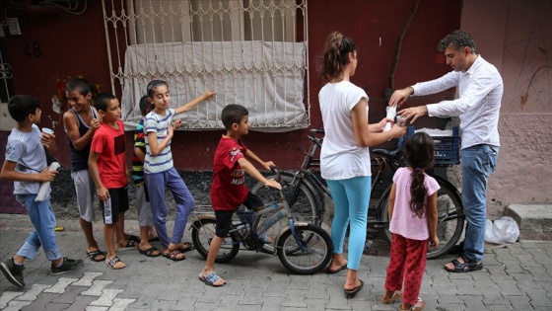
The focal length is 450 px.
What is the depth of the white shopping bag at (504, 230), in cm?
464.5
